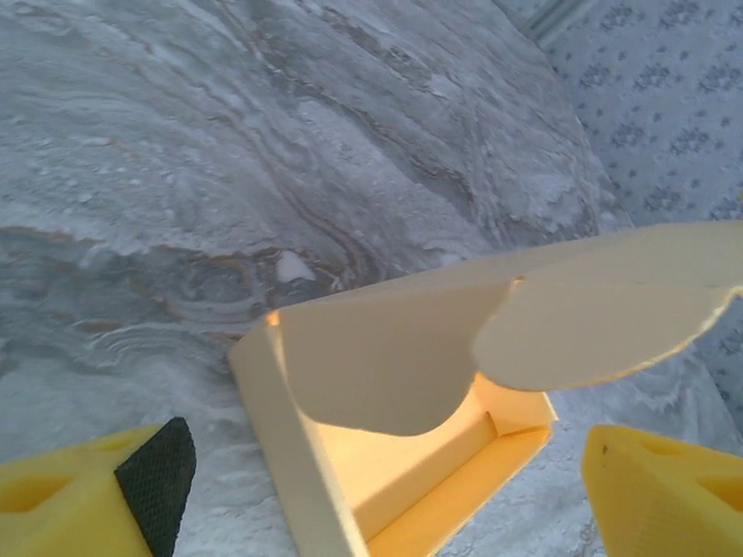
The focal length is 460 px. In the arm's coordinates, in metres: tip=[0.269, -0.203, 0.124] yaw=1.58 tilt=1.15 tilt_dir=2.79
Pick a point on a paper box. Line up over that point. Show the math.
Paper box: pixel (390, 418)
Where the gripper would land: (198, 503)
Offset right in the picture ~ 0.018 m
Offset up in the picture ~ 0.014 m
Picture right, in the arm's axes = (cos(yaw), sin(yaw)) = (cos(1.58), sin(1.58)) = (-0.009, 1.000)
Picture up, in the arm's axes = (-sin(yaw), cos(yaw)) = (-1.000, -0.009)
Move = offset right * picture right + offset up * picture up = 0.018 * (-0.009, 1.000) + 0.014 * (-1.000, -0.009) = (-0.014, 0.018) m
Goal = tip + move = (0.269, -0.203) + (-0.014, 0.018) = (0.255, -0.185) m
Distance to move = sqrt((-0.014)**2 + 0.018**2) = 0.023 m
Lined up before the move (within 0.02 m)? 0.023 >= 0.02, so no
